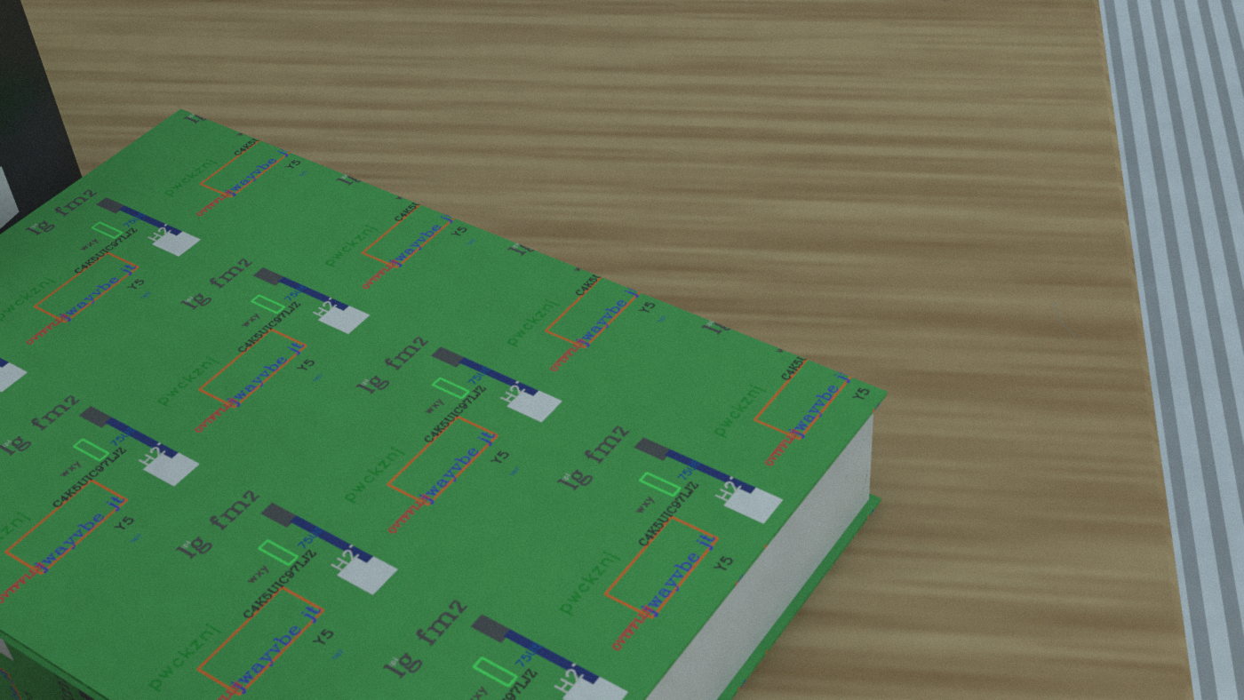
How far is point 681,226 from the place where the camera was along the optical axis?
421mm

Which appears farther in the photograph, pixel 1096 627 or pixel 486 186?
pixel 486 186

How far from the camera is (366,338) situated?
1.143ft

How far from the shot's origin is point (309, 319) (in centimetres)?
35.4

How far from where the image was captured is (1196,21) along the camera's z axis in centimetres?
173.6

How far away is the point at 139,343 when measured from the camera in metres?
0.352

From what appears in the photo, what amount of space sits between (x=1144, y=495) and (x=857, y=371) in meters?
0.068

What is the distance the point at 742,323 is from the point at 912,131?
87 mm

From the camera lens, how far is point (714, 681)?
310mm

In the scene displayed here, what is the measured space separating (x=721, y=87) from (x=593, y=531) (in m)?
0.193

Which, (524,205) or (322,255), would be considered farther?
(524,205)

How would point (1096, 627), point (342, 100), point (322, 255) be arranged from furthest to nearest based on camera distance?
point (342, 100)
point (322, 255)
point (1096, 627)

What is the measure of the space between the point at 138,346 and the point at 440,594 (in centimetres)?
9.8

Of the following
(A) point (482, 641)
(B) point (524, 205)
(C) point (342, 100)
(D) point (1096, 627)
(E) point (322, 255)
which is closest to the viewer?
(A) point (482, 641)

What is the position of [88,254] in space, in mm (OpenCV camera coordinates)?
(-119, -21, 375)

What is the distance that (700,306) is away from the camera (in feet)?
1.306

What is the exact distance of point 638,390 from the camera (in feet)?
1.089

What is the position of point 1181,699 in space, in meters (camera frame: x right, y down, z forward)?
(0.103, 0.064, 0.309)

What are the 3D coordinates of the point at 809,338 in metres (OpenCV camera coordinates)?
(0.043, -0.003, 0.387)

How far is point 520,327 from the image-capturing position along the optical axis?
1.141 ft

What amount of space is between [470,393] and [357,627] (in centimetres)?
5.9

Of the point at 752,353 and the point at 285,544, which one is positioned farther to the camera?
the point at 752,353

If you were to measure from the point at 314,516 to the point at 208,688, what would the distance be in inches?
1.58
